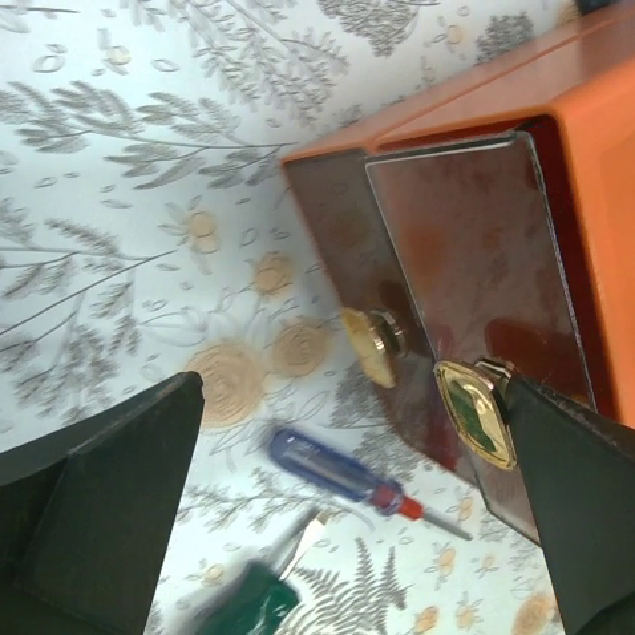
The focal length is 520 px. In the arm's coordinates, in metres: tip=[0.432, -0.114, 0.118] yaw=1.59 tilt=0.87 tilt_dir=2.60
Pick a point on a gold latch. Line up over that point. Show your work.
Gold latch: at (375, 335)
Spot straight below the gripper: (238, 331)
Offset right in the image ~ 0.039 m
Offset up in the image ~ 0.003 m
Image right, in the arm's axes = (cos(yaw), sin(yaw)) = (cos(1.59), sin(1.59)) = (-0.019, 1.000)
Image up, in the arm's axes = (-sin(yaw), cos(yaw)) = (-1.000, -0.019)
Move = offset right * image right + offset up * image up = 0.039 * (-0.019, 1.000) + 0.003 * (-1.000, -0.019) = (-0.004, 0.039) m
Goal = tip + move = (0.432, -0.114) + (-0.004, 0.039) = (0.428, -0.075) m
Distance to move = sqrt((-0.004)**2 + 0.039**2) = 0.039 m
Lined up already (within 0.02 m)? 0.039 >= 0.02, so no
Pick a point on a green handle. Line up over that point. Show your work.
Green handle: at (259, 603)
Spot straight below the gripper: (238, 331)
Offset right in the image ~ 0.000 m
Offset up in the image ~ -0.124 m
Image right, in the arm's axes = (cos(yaw), sin(yaw)) = (cos(1.59), sin(1.59)) = (-0.019, 1.000)
Image up, in the arm's axes = (-sin(yaw), cos(yaw)) = (-1.000, -0.019)
Move = offset right * image right + offset up * image up = 0.000 * (-0.019, 1.000) + (-0.124) * (-1.000, -0.019) = (0.124, 0.002) m
Goal = tip + move = (0.432, -0.114) + (0.124, 0.002) = (0.556, -0.112) m
Distance to move = sqrt(0.124**2 + 0.002**2) = 0.124 m
Lined up already (within 0.02 m)? 0.124 >= 0.02, so no
